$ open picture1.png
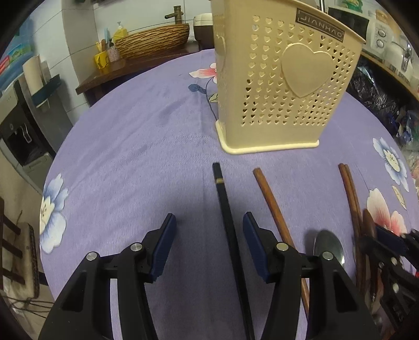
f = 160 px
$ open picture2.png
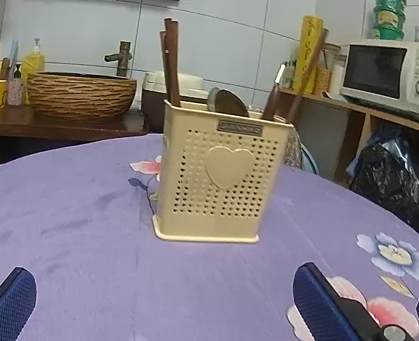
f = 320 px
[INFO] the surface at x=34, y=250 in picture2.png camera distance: 0.282 m
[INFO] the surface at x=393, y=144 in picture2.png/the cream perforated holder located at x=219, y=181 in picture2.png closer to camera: the cream perforated holder located at x=219, y=181 in picture2.png
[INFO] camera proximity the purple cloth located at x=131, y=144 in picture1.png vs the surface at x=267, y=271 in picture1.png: the surface at x=267, y=271 in picture1.png
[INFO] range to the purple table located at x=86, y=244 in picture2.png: 0.319 m
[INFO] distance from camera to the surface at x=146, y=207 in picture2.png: 0.432 m
